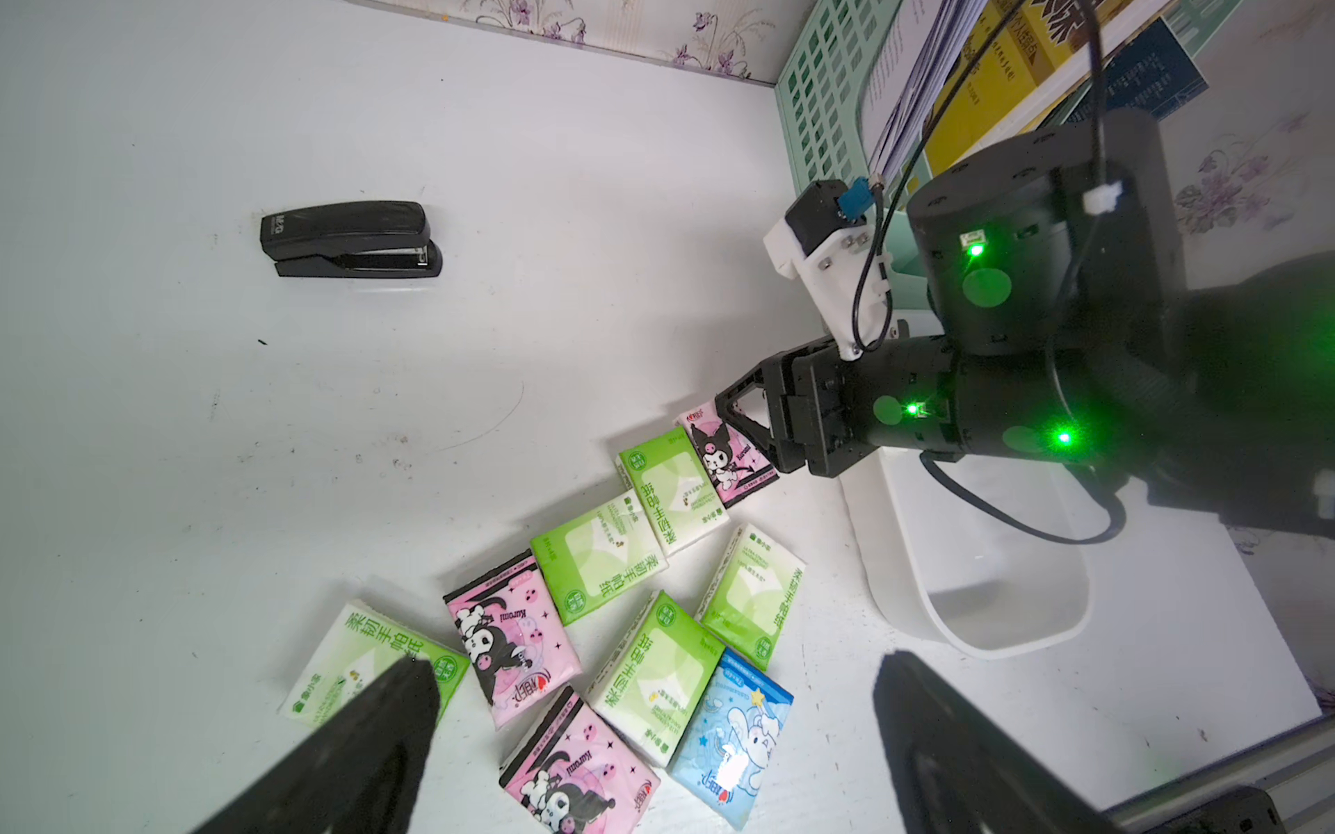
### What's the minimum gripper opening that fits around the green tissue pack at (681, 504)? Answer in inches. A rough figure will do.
2 inches.

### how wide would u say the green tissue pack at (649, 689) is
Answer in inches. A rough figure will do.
2 inches.

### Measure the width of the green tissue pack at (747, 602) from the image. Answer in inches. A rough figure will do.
2 inches.

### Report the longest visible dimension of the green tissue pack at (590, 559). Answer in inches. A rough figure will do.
3 inches.

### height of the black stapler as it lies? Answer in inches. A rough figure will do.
2 inches.

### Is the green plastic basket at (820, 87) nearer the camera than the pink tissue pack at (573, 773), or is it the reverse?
The pink tissue pack.

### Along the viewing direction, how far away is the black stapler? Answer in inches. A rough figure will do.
12 inches.

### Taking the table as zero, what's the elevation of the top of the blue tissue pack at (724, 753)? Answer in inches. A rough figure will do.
1 inch.

